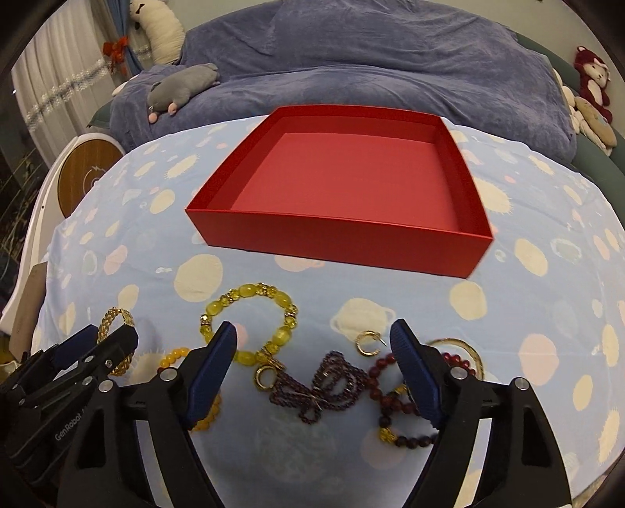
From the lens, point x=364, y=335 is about 15.7 centimeters away.
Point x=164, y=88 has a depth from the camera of 73.4 centimeters.
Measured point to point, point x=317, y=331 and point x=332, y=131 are 29.6 centimeters apart.
